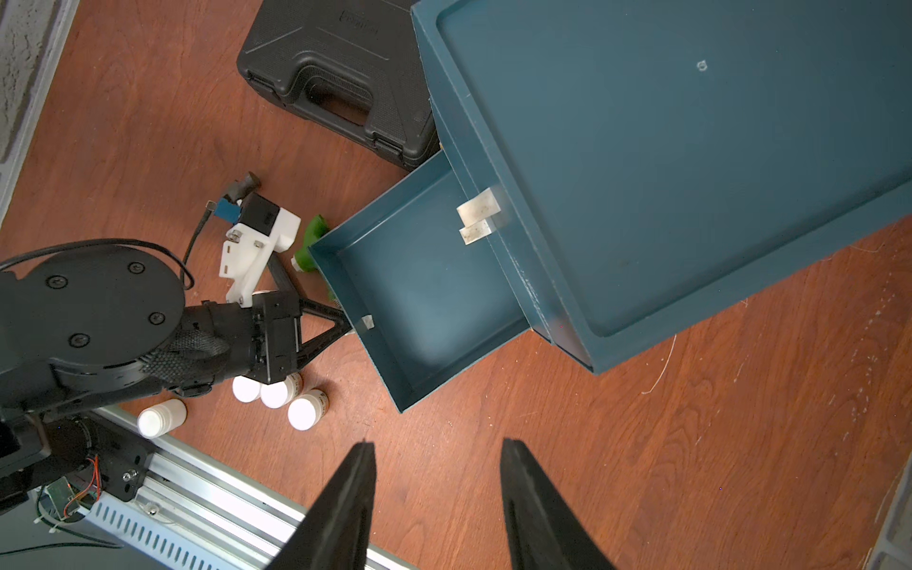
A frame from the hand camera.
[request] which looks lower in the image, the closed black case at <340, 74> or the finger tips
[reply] the finger tips
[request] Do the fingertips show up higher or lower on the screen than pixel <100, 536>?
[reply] higher
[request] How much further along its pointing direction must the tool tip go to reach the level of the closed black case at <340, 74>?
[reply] 0.313 metres
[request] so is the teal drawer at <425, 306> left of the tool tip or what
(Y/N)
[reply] Y
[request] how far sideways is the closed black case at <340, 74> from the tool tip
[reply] 0.108 metres to the left
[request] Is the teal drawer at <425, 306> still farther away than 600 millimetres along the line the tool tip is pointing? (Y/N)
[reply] N
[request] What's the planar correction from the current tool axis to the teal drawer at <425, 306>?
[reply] 0.025 metres to the left, 0.103 metres down
